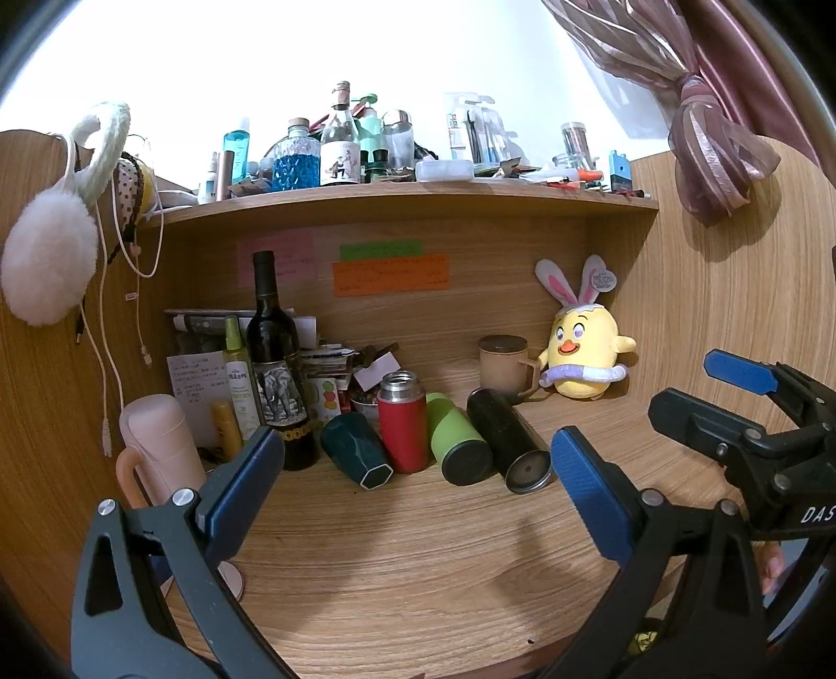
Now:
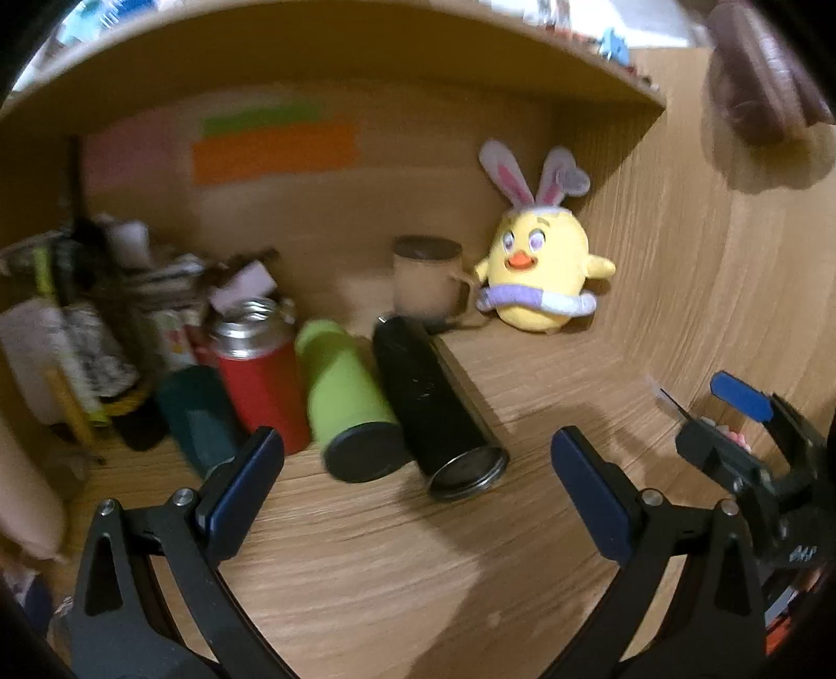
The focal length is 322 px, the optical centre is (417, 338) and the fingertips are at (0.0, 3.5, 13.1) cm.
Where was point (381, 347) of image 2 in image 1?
[473, 408]
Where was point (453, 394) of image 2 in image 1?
[521, 427]
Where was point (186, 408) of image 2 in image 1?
[350, 436]
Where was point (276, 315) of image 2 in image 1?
[416, 380]
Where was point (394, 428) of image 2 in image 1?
[484, 445]
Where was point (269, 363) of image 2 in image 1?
[413, 408]
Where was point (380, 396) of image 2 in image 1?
[475, 431]
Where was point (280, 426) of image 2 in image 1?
[412, 452]
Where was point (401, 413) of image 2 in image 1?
[488, 440]
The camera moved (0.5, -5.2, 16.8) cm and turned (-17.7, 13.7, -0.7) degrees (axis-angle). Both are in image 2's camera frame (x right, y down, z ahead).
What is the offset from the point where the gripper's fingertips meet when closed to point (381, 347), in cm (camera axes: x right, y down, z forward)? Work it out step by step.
In image 1: (473, 408)
Lens distortion: too large to triangulate
Estimated depth ≈ 31.5 cm
Right of the camera = (x − centre x) × depth / focal length = (381 − 417) × 31.5 / 322 = -3.5 cm
Down from the camera = (y − centre y) × depth / focal length = (347 − 338) × 31.5 / 322 = 0.9 cm
From the fingertips = (right, down, depth) − fingertips = (-3.5, 0.9, 31.5) − (0.0, 3.5, 13.1) = (-3.5, -2.6, 18.4) cm
Is that point where the fingertips would close? no
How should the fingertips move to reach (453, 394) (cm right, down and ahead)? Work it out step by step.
In image 1: (521, 427)
Lens distortion: too large to triangulate
Estimated depth ≈ 25.0 cm
Right of the camera = (x − centre x) × depth / focal length = (453 − 417) × 25.0 / 322 = 2.8 cm
Down from the camera = (y − centre y) × depth / focal length = (394 − 338) × 25.0 / 322 = 4.3 cm
From the fingertips = (right, down, depth) − fingertips = (2.8, 4.3, 25.0) − (0.0, 3.5, 13.1) = (2.8, 0.8, 11.9) cm
Is that point where the fingertips would close? no
